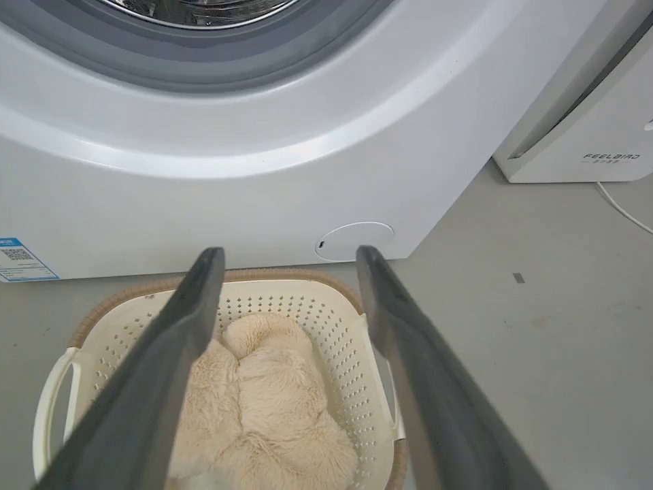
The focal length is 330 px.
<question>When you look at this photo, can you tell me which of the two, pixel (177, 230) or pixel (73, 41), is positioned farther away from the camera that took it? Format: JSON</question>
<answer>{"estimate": "pixel (177, 230)"}</answer>
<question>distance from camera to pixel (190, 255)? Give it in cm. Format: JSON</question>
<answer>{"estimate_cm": 44.3}</answer>
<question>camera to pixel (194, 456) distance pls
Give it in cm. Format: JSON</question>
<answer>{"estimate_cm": 30.5}</answer>
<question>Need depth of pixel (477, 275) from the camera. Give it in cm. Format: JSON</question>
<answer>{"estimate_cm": 61.9}</answer>
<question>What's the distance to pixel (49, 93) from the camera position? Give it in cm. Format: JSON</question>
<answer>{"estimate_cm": 23.9}</answer>
